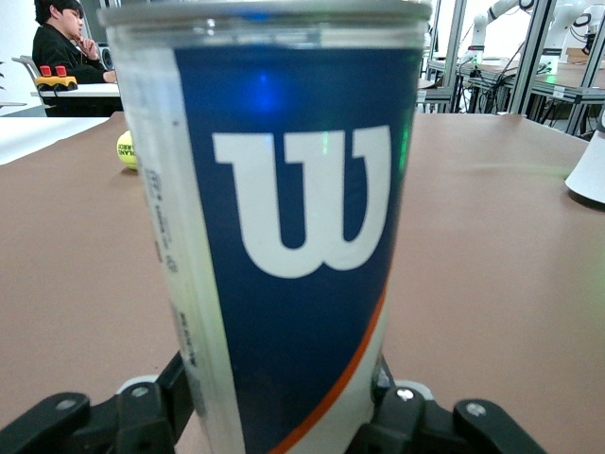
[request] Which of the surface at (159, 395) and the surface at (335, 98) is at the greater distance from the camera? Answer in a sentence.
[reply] Of the surface at (159, 395) and the surface at (335, 98), the one sitting further away is the surface at (159, 395).
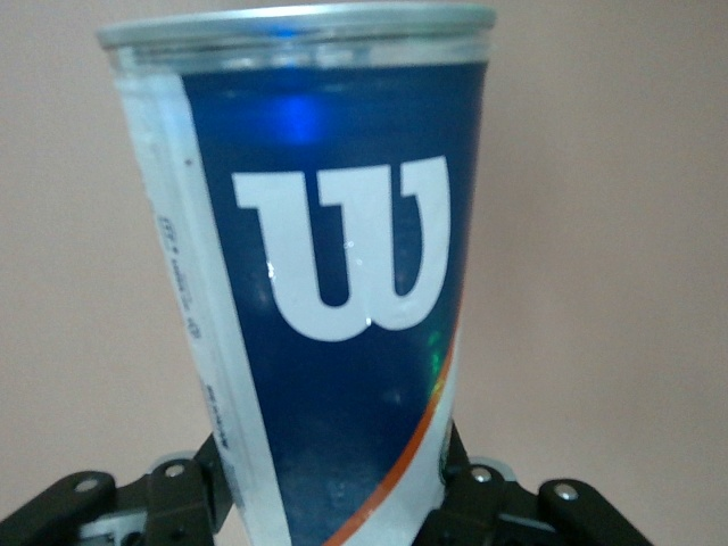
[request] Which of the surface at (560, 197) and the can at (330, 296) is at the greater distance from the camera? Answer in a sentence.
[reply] Of the surface at (560, 197) and the can at (330, 296), the one sitting further away is the surface at (560, 197).
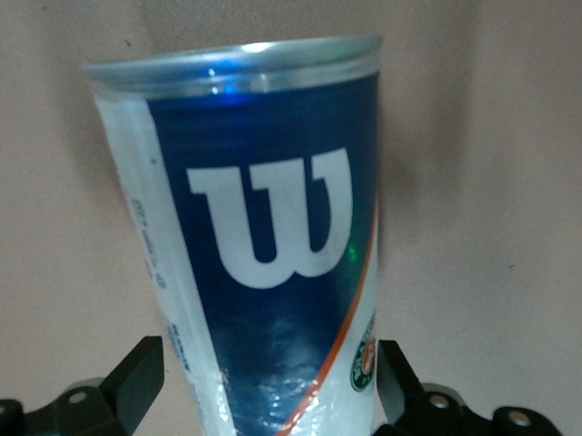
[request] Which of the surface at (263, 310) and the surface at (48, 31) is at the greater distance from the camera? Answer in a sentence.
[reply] Of the surface at (263, 310) and the surface at (48, 31), the one sitting further away is the surface at (48, 31).
